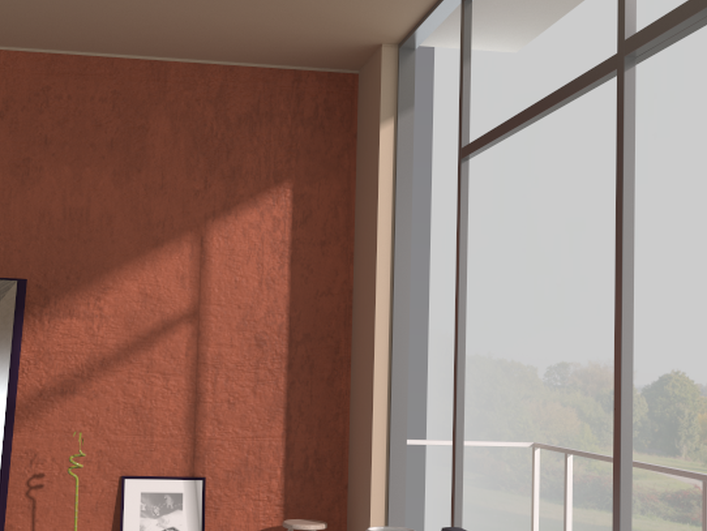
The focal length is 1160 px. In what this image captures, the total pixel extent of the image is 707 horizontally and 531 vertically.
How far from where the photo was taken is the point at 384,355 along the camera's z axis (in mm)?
6011

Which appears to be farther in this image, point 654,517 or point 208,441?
point 654,517

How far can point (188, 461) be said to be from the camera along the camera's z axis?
632 cm

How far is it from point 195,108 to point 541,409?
1759cm

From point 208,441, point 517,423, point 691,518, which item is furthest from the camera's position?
point 517,423

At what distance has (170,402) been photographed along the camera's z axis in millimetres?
6332

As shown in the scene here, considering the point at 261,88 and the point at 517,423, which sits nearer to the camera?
the point at 261,88

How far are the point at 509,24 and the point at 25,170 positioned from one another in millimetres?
2697

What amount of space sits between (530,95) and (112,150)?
18299 millimetres

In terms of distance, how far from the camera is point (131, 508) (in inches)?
244

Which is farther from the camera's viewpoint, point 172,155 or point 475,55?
point 475,55

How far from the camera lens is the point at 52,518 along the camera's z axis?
615 cm

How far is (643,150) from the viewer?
22635mm

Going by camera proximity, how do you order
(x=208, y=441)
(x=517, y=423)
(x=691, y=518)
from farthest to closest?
(x=517, y=423) → (x=691, y=518) → (x=208, y=441)

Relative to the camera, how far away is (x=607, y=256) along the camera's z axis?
74.7 feet

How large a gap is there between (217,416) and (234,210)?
1158mm

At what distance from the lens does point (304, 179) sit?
21.6 feet

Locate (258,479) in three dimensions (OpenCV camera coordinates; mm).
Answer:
(-527, 1191, 6400)

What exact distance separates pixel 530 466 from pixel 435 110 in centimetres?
766

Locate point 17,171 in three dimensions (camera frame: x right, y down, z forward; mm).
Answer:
(-1846, -517, 6264)

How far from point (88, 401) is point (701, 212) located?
17735 millimetres

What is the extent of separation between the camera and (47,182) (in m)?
6.29

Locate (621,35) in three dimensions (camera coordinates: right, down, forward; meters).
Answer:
(0.79, -0.68, 3.48)
